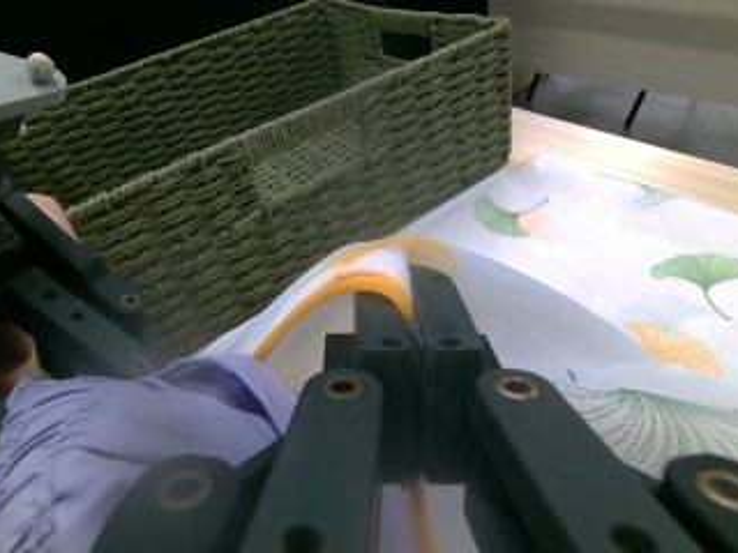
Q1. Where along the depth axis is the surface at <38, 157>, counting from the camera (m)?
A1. 0.437 metres or so.

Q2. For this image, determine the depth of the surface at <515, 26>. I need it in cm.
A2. Close to 139.8 centimetres.

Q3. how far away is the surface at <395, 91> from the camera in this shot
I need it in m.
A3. It's 0.335 metres away.

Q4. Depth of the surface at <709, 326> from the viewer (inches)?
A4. Close to 11.1 inches.

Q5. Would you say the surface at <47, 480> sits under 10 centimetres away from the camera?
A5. Yes.

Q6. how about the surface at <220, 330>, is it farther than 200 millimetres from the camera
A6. Yes.

